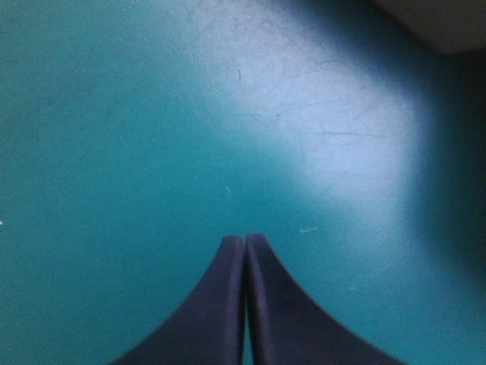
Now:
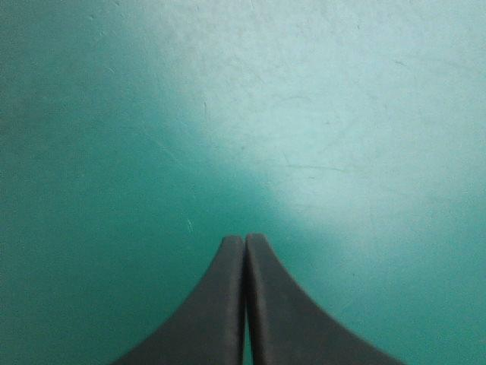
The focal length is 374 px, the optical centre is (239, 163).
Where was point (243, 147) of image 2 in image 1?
[278, 115]
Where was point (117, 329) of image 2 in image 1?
[163, 286]
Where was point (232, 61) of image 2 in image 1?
[266, 26]
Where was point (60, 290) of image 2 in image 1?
[110, 251]
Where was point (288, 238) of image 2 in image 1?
[323, 203]
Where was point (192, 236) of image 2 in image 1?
[230, 201]
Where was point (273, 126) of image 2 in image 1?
[309, 92]
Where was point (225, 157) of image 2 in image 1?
[261, 125]
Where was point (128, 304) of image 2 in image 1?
[173, 264]
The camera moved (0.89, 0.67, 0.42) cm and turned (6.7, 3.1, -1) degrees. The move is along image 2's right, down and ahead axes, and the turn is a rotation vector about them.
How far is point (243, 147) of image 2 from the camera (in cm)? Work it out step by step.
Match in image 1: (278, 115)
Lens distortion: small
Without the rotation = (278, 115) rotated by (-6.7, -3.1, 1) degrees = (258, 160)
Disparity in x = 258 − 243 = 15 px
Pixels from centre = 258 − 239 = 19 px
Depth = (focal length × move right − pixels from centre × move ahead) / disparity = (374 × 0.89 − 19 × 0.42) / 15 = (332.86 − 7.98) / 15 = 324.88 / 15 = 21.7 cm
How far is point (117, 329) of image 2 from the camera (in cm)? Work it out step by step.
Match in image 1: (163, 286)
Lens distortion: small
Without the rotation = (163, 286) rotated by (-6.7, -3.1, 1) degrees = (135, 337)
Disparity in x = 135 − 117 = 18 px
Pixels from centre = 135 − 239 = -104 px
Depth = (focal length × move right − pixels from centre × move ahead) / disparity = (374 × 0.89 − (-104) × 0.42) / 18 = (332.86 − (-43.68)) / 18 = 376.54 / 18 = 20.9 cm
